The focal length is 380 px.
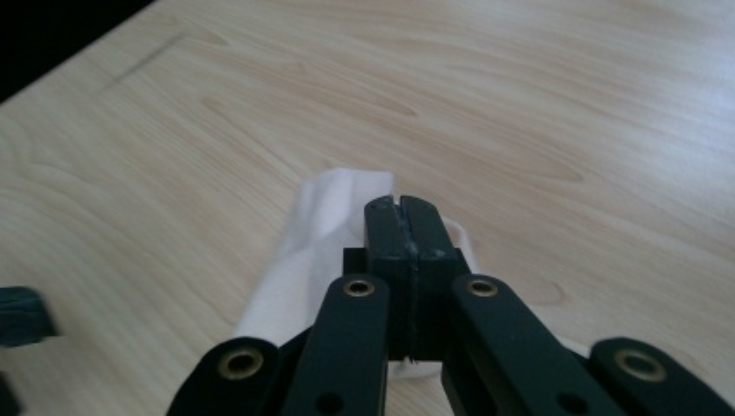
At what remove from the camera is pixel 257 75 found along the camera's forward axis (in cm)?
27.5

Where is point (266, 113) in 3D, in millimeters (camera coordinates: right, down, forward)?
(-67, -63, 251)

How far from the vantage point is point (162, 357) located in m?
0.172

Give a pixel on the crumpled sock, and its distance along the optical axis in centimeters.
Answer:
[325,226], 18.1 centimeters

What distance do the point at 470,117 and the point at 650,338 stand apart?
0.138 metres

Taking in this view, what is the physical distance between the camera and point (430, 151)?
0.212 meters

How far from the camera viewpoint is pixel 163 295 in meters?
0.189

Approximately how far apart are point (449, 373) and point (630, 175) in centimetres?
16.5

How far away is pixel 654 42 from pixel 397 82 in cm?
15.8

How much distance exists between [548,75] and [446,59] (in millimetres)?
64

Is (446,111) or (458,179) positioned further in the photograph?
(446,111)

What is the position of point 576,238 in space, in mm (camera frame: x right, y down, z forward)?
(96, 14, 171)

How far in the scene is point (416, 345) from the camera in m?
0.080

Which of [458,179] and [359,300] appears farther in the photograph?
[458,179]

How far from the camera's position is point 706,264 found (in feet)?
0.514

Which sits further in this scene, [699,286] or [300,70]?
[300,70]

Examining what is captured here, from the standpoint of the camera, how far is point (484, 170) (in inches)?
7.83

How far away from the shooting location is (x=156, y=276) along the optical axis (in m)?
0.196
